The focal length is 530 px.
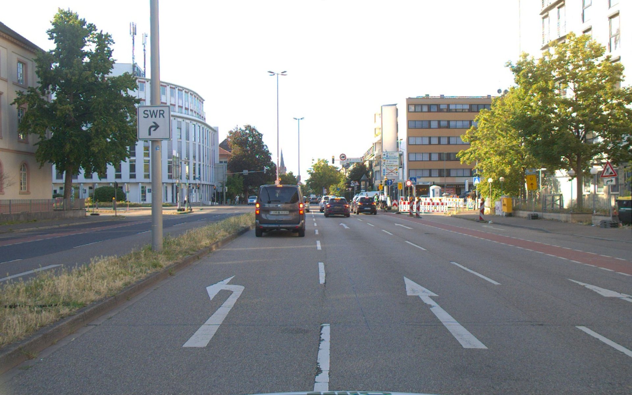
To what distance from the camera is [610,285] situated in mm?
9388

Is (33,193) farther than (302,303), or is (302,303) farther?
(33,193)

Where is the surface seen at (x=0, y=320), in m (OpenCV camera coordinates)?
(-3.41, 1.27, 5.65)

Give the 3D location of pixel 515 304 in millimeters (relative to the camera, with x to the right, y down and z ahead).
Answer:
(2797, 1517, 7652)

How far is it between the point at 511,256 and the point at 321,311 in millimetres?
8351

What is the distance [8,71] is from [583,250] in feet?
131

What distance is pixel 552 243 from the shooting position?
18064 millimetres

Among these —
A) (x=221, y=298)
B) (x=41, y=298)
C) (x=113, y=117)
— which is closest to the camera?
(x=41, y=298)

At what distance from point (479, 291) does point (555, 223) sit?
2215cm

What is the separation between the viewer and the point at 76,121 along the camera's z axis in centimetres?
4185

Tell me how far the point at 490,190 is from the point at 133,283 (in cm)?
4043

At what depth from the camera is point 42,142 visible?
1542 inches

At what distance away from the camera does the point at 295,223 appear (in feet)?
63.0

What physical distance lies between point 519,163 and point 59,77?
34.5 meters

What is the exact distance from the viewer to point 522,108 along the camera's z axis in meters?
30.0

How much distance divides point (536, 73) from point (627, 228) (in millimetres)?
9605

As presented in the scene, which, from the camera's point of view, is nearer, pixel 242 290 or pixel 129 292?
pixel 129 292

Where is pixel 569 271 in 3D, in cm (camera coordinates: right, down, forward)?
(522, 155, 1117)

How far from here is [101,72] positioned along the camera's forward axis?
40.2 meters

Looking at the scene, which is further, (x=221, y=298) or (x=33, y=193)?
(x=33, y=193)

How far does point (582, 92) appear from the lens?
3109cm

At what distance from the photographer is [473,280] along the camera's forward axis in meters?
9.74

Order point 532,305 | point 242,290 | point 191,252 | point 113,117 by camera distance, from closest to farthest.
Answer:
point 532,305, point 242,290, point 191,252, point 113,117
